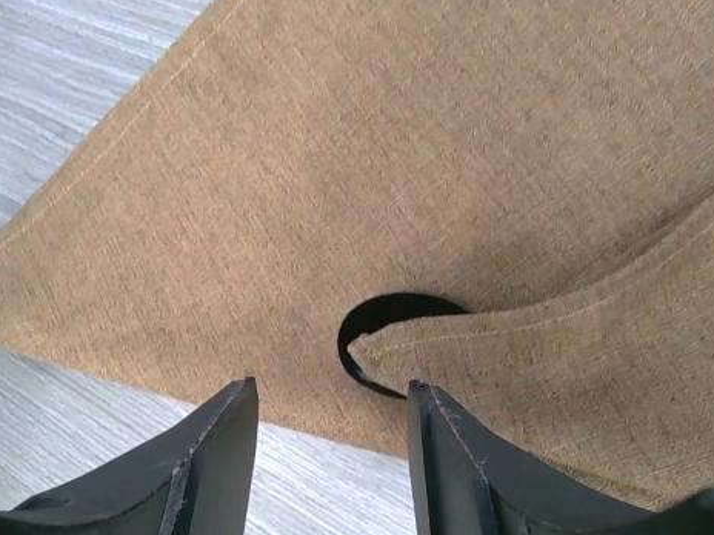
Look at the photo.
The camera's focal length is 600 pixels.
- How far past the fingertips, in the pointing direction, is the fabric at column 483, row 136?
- About 10.7 centimeters.
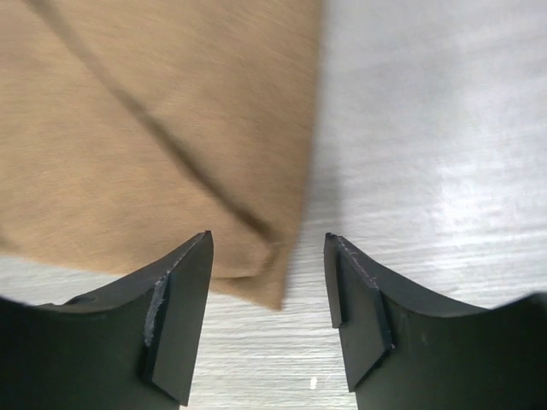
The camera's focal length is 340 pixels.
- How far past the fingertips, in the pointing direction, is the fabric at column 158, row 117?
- About 9.4 centimeters.
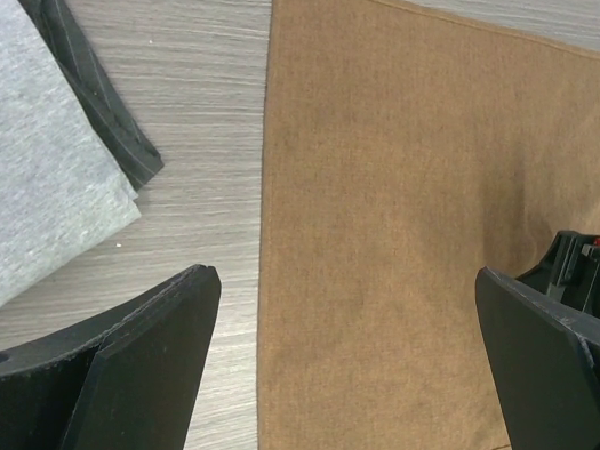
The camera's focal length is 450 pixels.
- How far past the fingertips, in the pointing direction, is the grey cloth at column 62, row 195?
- About 11.9 centimeters.
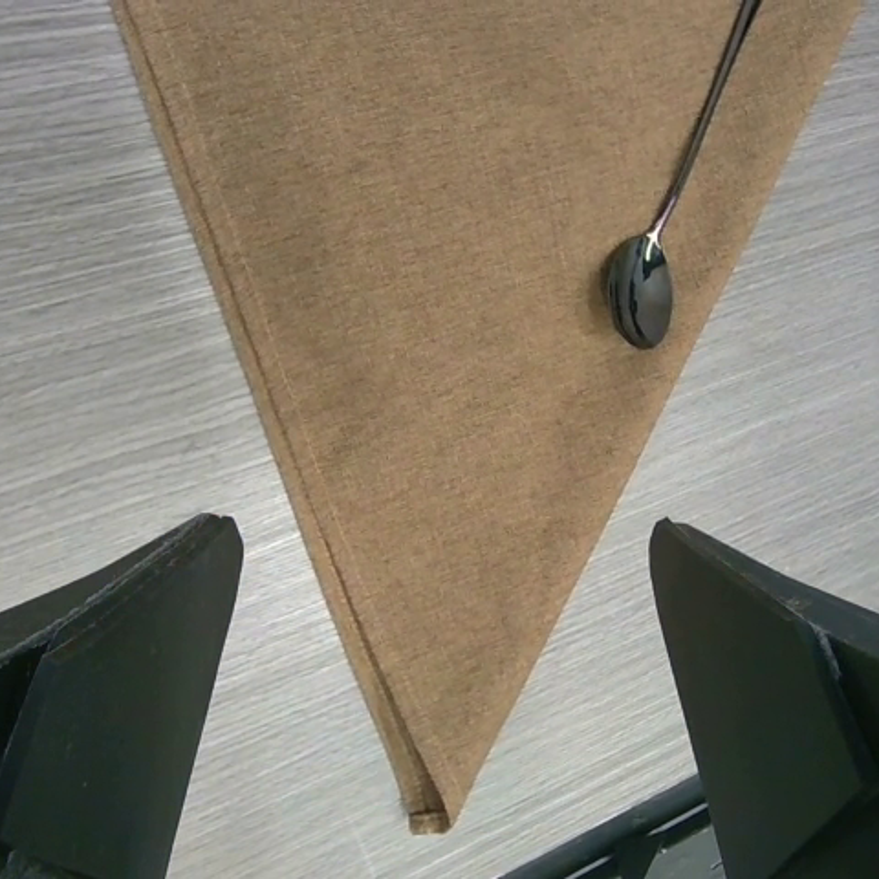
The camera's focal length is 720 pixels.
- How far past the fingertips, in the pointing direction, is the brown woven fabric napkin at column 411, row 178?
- About 18.3 centimeters.
